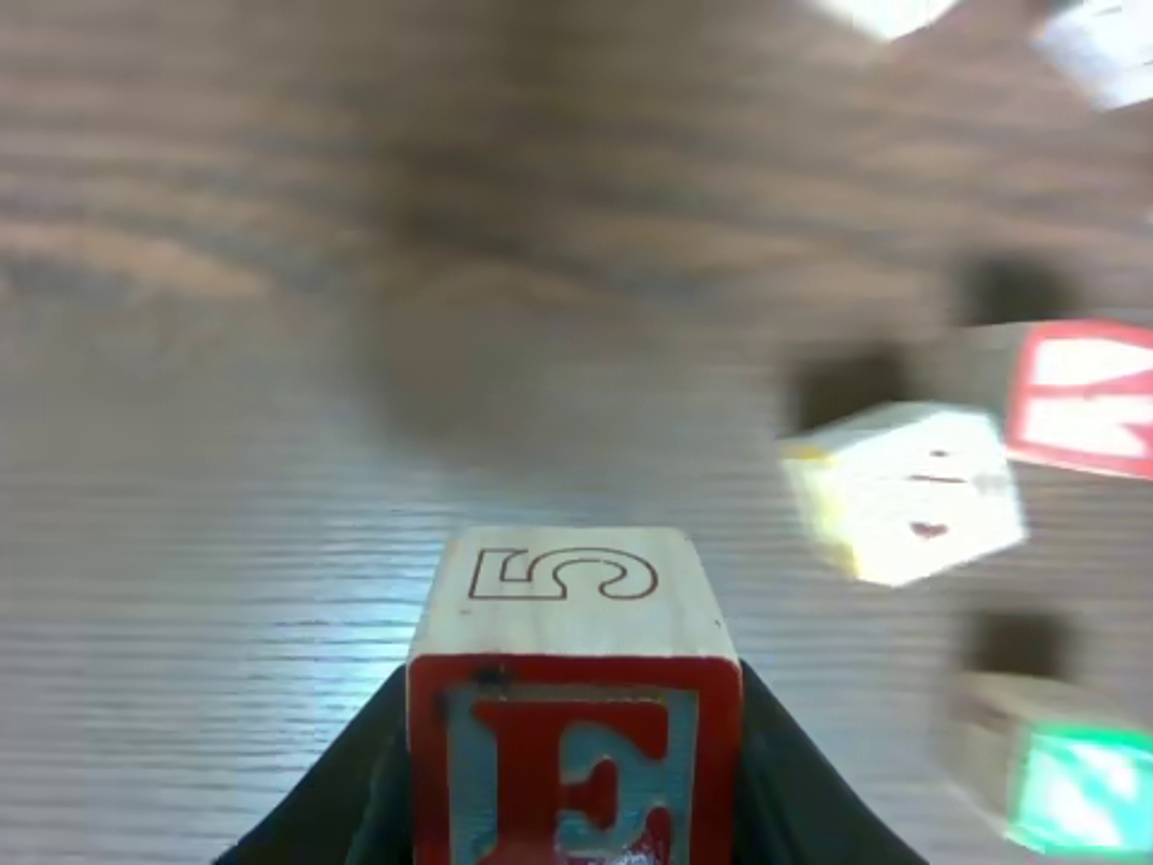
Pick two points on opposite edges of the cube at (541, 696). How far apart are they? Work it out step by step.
Actual span ~ 2.9 cm
Opposite edges: (409, 696), (741, 696)
Span in pixels = 741 - 409 = 332 px
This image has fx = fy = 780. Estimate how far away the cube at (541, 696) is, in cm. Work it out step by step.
Distance = focal length * actual span / span in pixels = 780 * 2.9 / 332 = 6.8 cm
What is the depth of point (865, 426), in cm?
17.6
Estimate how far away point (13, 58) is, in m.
0.175
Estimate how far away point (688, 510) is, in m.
0.191
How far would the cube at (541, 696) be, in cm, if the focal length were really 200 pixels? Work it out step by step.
Distance = focal length * actual span / span in pixels = 200 * 2.9 / 332 = 1.7 cm
